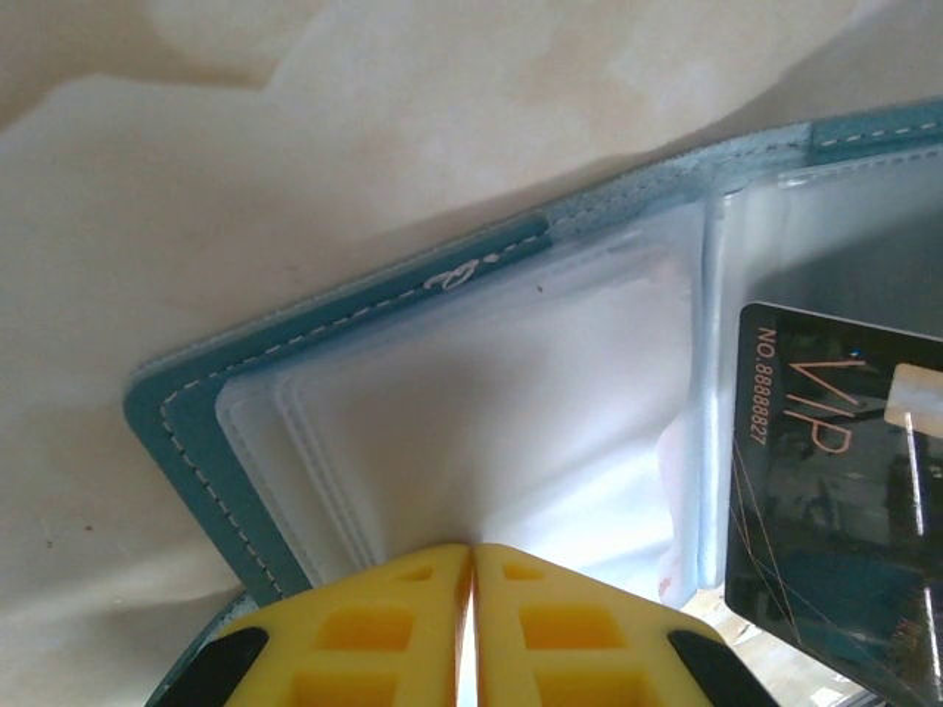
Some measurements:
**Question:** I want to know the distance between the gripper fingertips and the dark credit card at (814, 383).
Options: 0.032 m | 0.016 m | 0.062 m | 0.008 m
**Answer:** 0.062 m

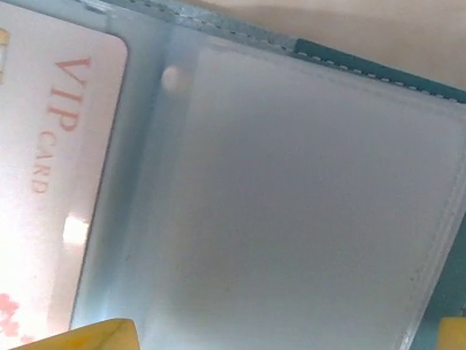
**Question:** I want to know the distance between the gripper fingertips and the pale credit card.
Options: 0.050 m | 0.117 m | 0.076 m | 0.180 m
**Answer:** 0.076 m

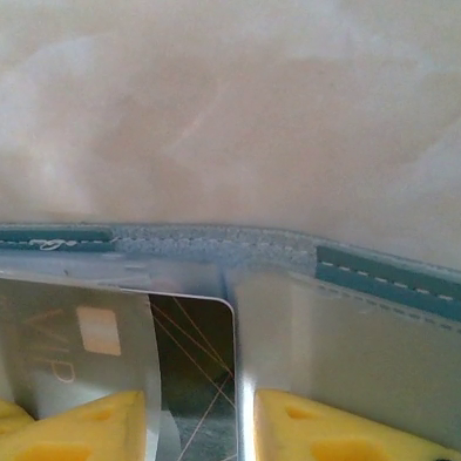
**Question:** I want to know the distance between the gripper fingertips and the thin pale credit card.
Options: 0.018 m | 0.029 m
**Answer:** 0.029 m

